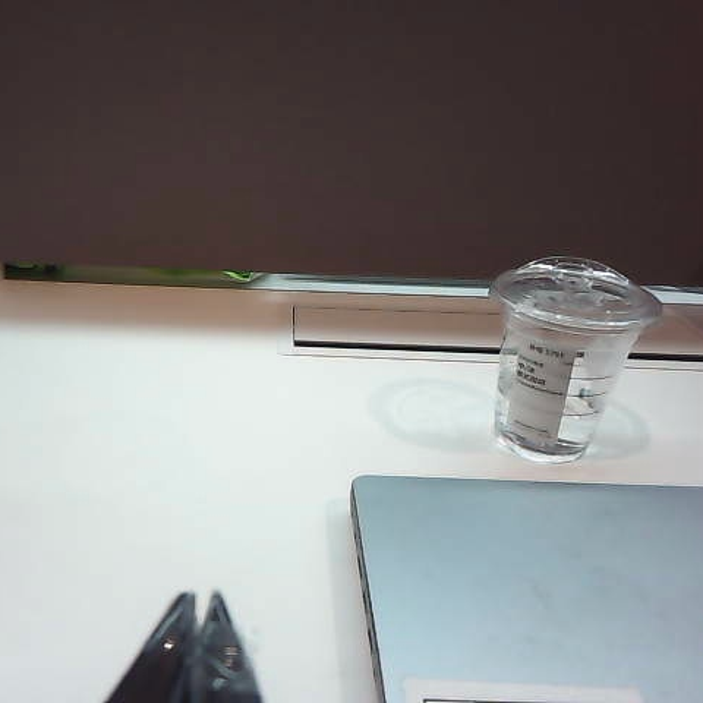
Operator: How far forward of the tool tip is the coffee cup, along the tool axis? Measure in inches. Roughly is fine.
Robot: 11
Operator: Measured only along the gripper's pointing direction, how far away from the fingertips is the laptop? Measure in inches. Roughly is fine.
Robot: 6
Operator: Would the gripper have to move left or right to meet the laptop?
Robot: right
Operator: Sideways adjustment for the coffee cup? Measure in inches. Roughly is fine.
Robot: 7 to the right
